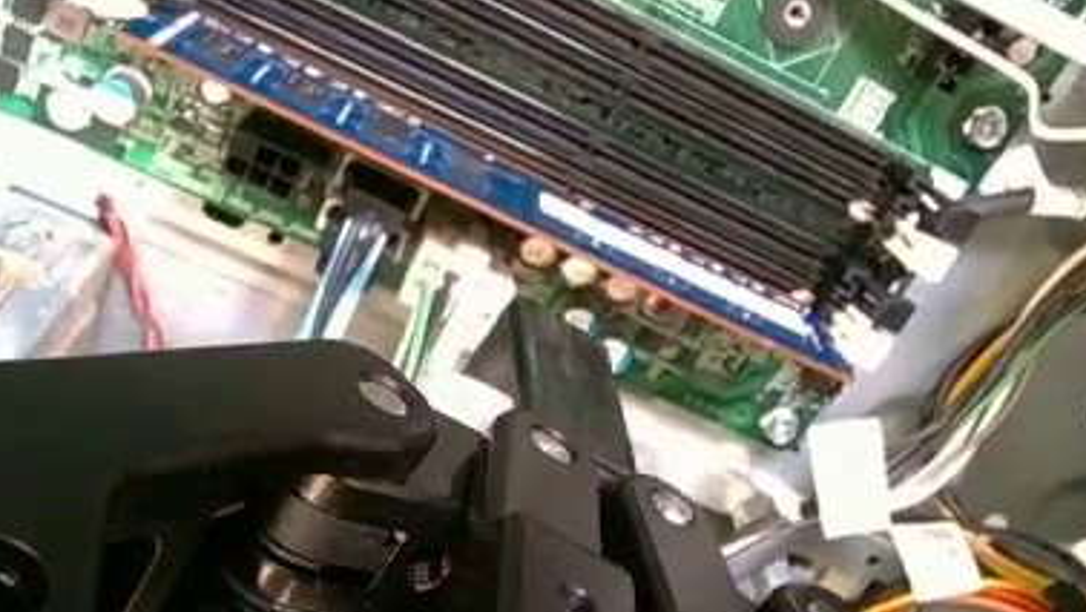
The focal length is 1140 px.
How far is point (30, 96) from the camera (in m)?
0.212
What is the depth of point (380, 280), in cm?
21.9
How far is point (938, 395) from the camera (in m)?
0.249
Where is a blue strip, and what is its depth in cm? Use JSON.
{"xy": [527, 214], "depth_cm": 19.1}
